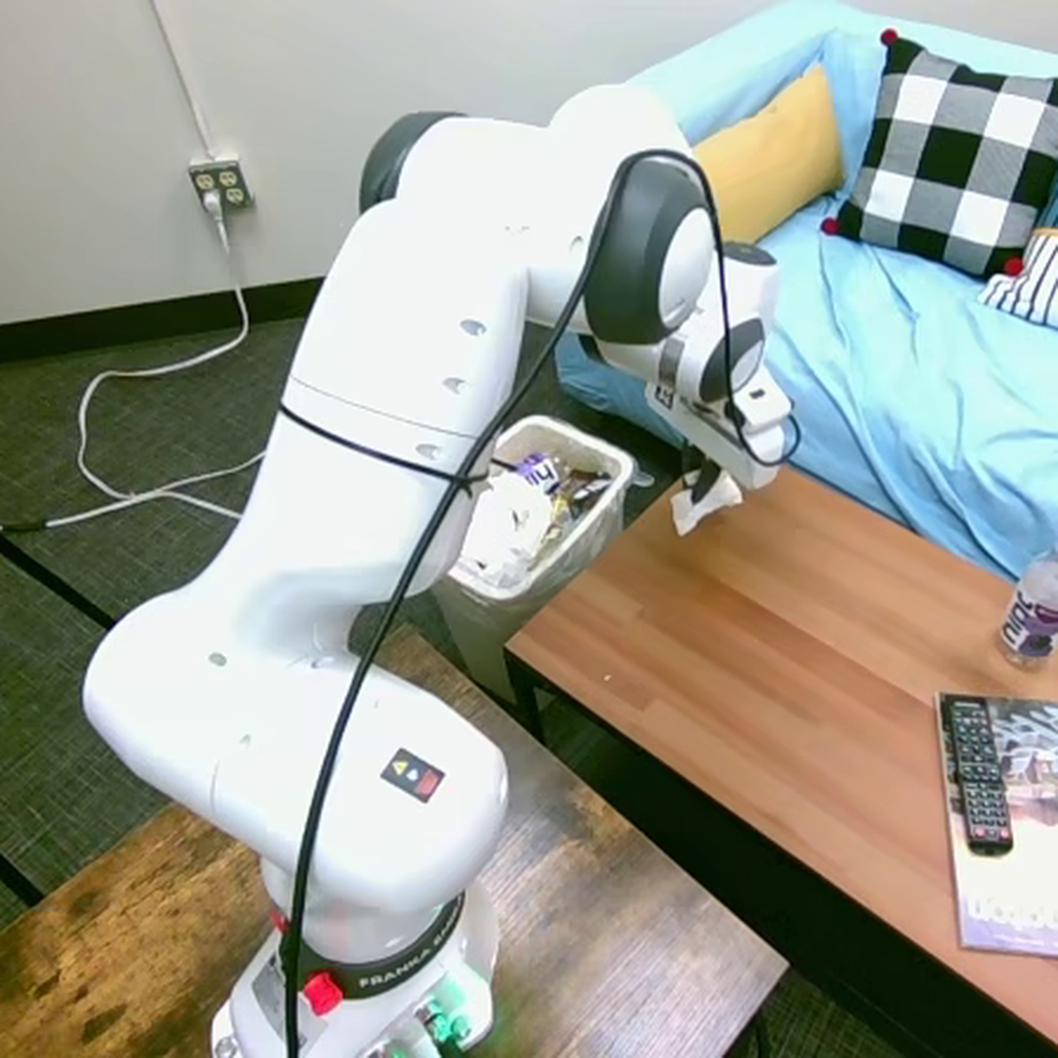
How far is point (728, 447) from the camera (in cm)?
104.7
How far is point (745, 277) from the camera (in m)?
0.909
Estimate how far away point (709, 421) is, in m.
1.062
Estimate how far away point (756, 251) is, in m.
0.932
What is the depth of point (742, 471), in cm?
104.1
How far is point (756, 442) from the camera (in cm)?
99.9
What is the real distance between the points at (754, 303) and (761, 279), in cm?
2.4
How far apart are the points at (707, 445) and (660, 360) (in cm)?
20.3
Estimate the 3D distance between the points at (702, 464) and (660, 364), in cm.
23.6
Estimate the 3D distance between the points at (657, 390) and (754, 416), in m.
0.174
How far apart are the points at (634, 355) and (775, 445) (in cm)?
20.8
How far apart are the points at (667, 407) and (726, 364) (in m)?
0.239
